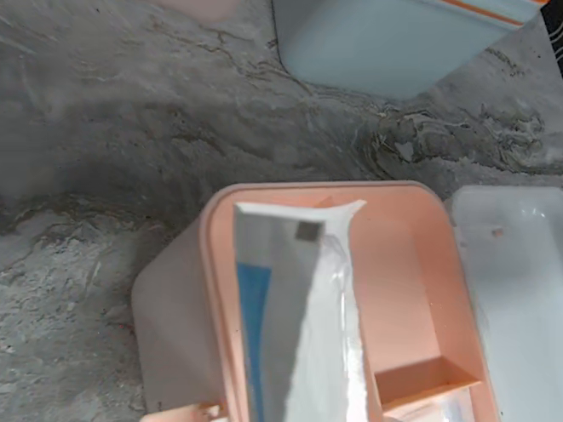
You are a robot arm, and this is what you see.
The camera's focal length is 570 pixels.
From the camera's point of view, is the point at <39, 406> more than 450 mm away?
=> no
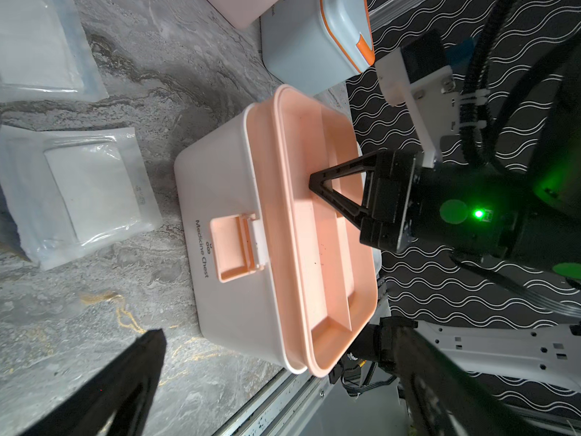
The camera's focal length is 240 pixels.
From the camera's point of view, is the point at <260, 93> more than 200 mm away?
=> yes
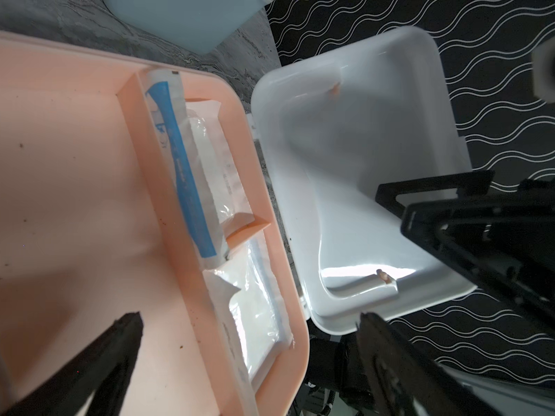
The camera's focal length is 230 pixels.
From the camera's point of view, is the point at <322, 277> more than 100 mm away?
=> yes
